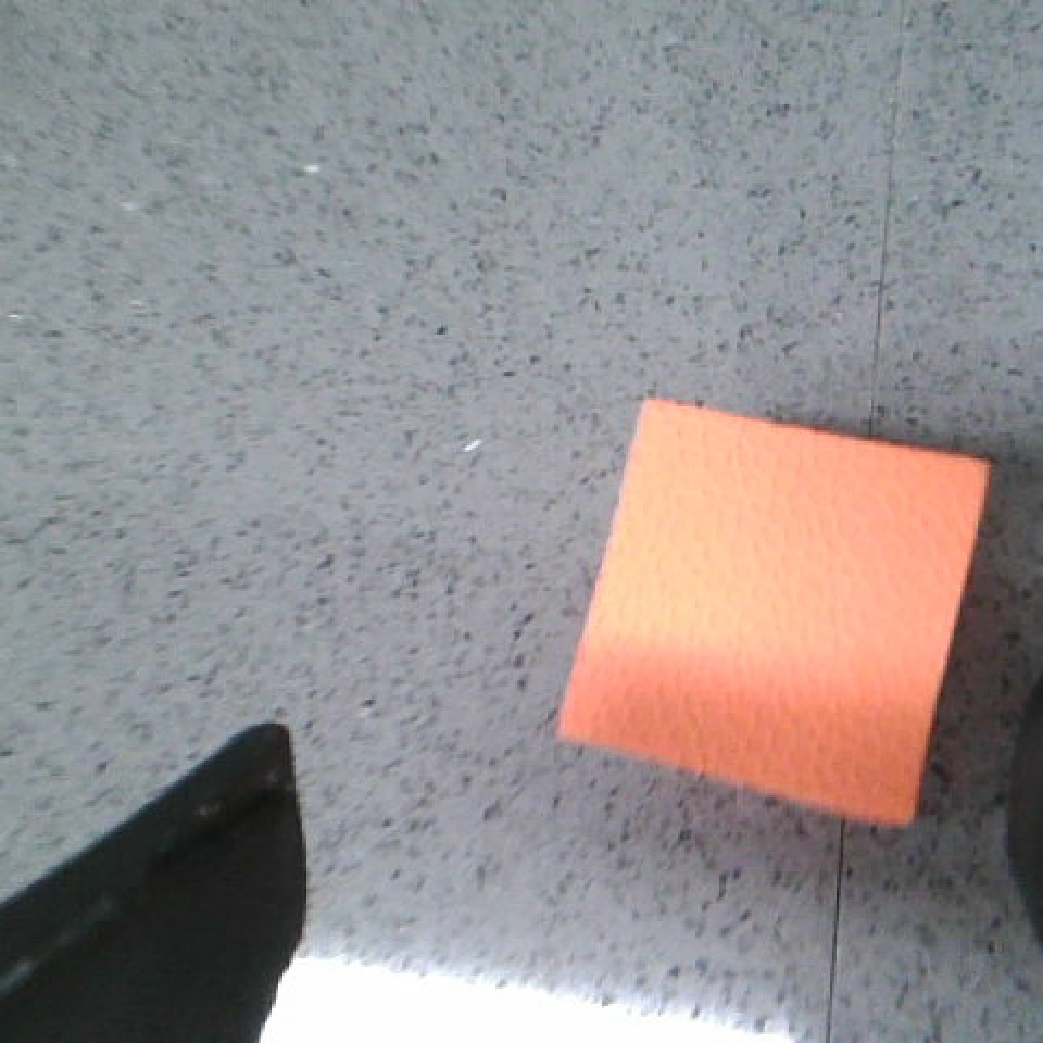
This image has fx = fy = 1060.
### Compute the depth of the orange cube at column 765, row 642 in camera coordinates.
6.6 in

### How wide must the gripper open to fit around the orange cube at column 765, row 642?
2.2 in

